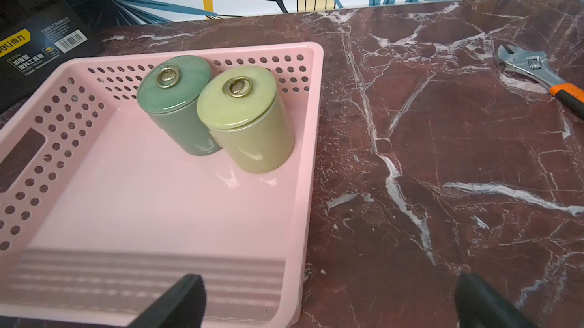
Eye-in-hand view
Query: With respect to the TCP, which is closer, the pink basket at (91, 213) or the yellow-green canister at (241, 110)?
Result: The yellow-green canister
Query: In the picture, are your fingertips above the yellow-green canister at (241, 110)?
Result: No
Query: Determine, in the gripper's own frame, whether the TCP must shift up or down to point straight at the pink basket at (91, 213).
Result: Down
